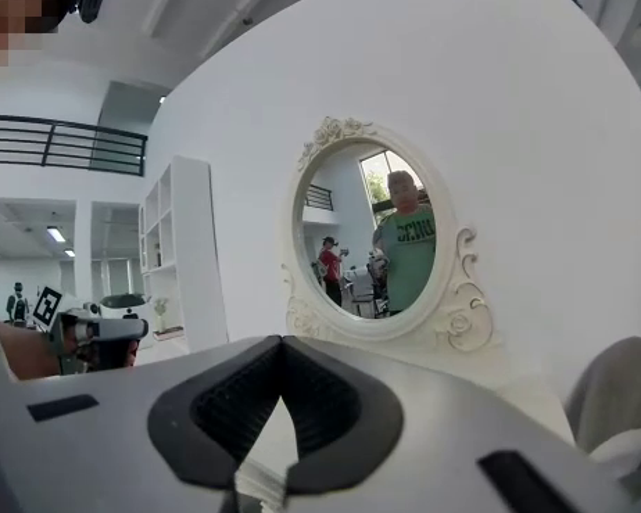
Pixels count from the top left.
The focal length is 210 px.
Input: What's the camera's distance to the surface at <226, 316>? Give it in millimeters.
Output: 1142
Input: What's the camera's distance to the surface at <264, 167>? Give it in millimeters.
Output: 880
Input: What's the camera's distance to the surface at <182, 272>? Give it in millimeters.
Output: 979
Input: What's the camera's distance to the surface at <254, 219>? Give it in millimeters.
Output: 943
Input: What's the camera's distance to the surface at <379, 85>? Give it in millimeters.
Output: 557
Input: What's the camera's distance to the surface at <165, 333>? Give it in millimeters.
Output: 1211
